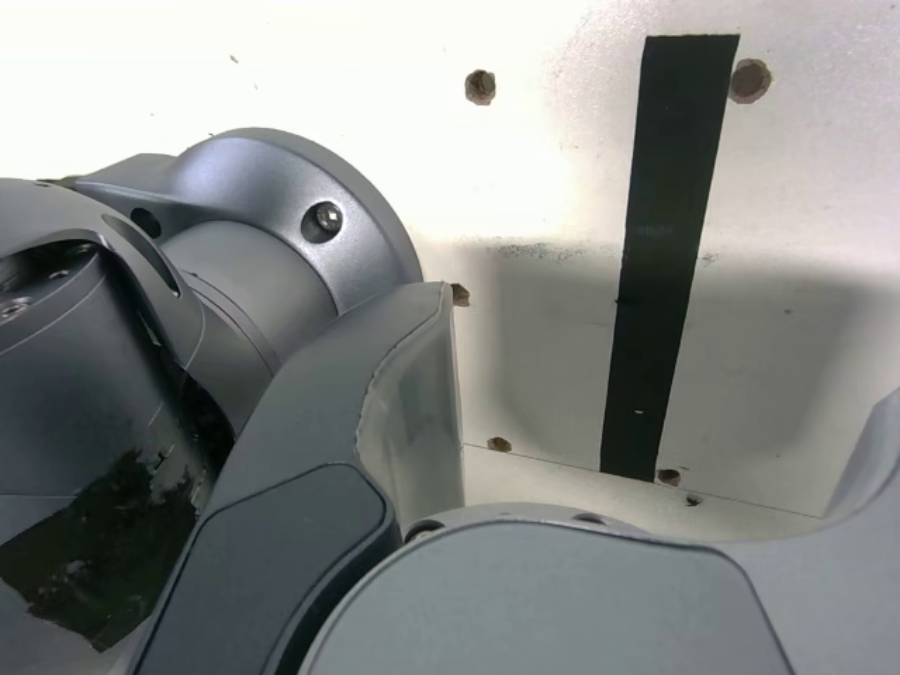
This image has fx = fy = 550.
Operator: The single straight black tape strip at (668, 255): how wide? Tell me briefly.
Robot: roughly 20 mm
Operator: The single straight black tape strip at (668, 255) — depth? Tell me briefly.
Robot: Roughly 155 mm from the viewpoint.
